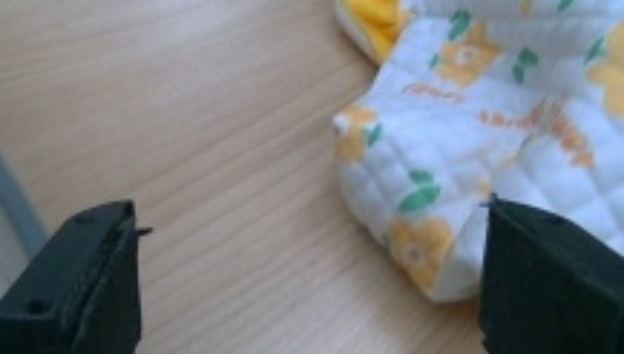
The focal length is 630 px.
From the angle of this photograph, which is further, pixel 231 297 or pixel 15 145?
pixel 15 145

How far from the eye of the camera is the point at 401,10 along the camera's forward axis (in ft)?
0.974

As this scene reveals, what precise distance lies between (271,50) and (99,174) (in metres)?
0.104

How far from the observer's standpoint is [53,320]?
0.066 meters

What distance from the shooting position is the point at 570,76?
0.599ft

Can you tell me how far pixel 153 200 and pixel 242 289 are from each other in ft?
0.167

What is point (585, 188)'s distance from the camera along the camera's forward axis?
0.537ft

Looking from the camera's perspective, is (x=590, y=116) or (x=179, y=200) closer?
(x=590, y=116)

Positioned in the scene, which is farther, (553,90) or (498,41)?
(498,41)

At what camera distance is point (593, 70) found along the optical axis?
17.4 centimetres

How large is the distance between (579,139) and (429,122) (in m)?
0.061

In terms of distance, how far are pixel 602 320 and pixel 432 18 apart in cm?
21.6

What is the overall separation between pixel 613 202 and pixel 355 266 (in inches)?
3.61

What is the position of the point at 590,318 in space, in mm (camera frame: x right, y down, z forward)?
(33, 17, 79)

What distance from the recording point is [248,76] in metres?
0.284

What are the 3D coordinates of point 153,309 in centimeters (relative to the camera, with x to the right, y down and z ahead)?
(-5.4, 4.5, 20.7)

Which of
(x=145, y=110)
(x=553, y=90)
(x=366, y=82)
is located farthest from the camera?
(x=366, y=82)

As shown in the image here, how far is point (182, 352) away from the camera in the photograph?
0.199m

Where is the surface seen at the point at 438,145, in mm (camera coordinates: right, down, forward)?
(41, -10, 212)

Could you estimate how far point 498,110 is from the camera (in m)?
0.223

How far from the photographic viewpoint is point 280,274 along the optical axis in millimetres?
222

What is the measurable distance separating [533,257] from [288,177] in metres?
0.166

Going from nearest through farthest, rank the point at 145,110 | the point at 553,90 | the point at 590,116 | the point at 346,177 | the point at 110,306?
the point at 110,306, the point at 590,116, the point at 553,90, the point at 346,177, the point at 145,110
